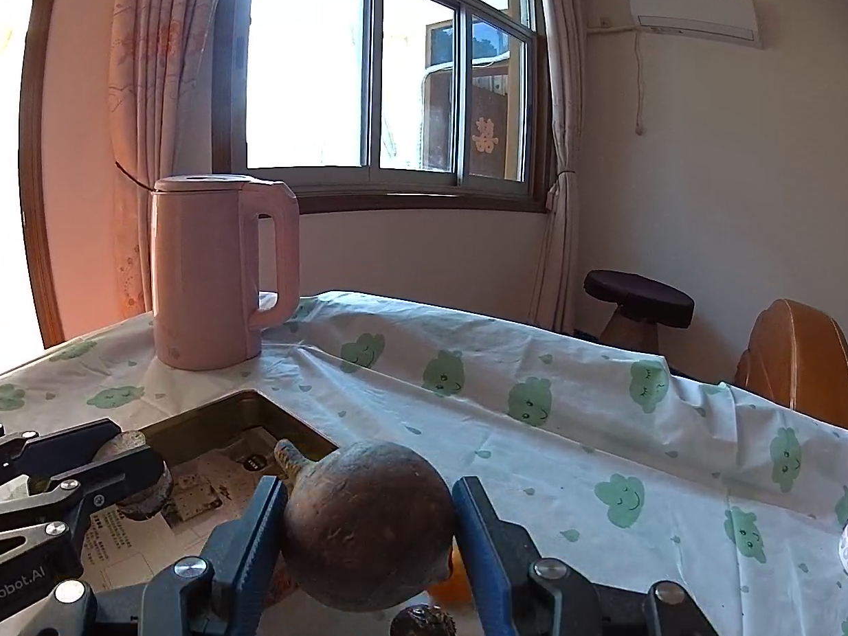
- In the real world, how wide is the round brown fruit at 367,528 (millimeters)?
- About 43 mm
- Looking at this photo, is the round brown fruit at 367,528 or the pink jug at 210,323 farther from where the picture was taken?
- The pink jug
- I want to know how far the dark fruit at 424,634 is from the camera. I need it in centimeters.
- About 16.6 cm
